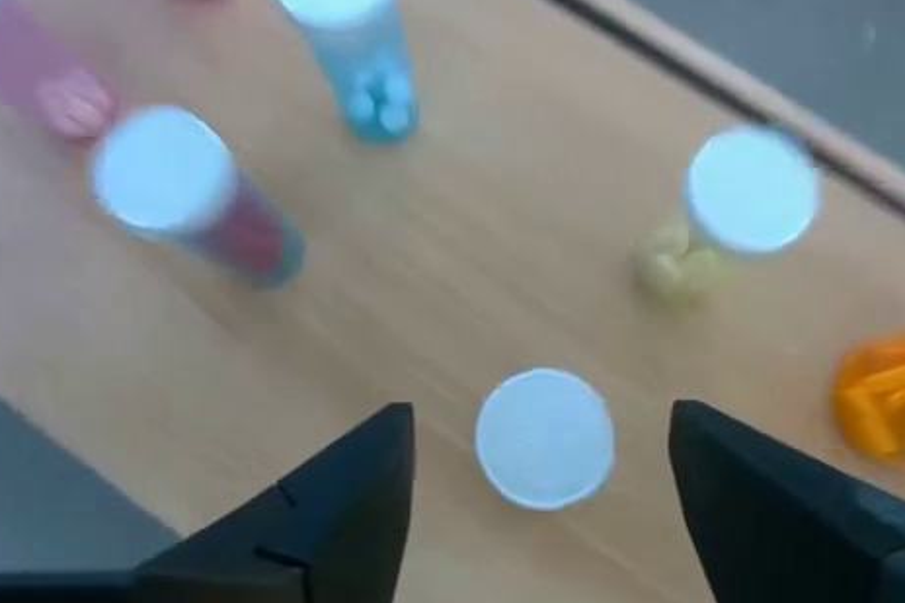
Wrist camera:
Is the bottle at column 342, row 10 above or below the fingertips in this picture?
above
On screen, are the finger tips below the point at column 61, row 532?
no
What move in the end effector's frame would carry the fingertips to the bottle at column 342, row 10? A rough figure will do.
4 cm to the left, then 7 cm up, then 5 cm forward
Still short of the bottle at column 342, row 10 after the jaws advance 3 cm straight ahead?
yes
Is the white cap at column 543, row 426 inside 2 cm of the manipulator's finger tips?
yes
